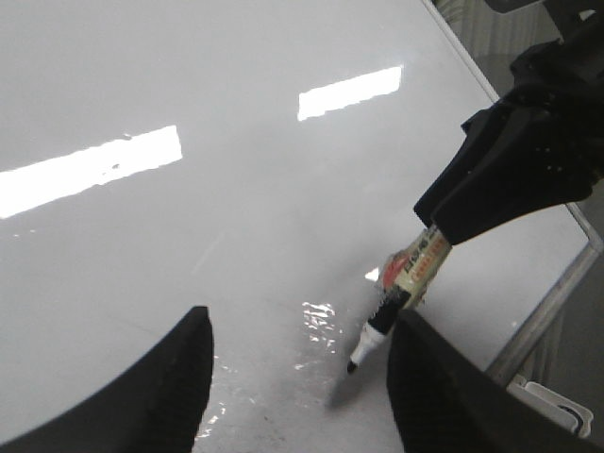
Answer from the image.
The marker at (401, 293), left of the hand or right of it? Answer in a sentence.
With respect to the fingers, the marker at (401, 293) is located on the right.

How far does the TCP still need to travel forward to reach the level of the marker at (401, 293)? Answer in a sentence.
Along the gripper's pointing direction, the marker at (401, 293) lies ahead of the fingertips by 12.8 cm.

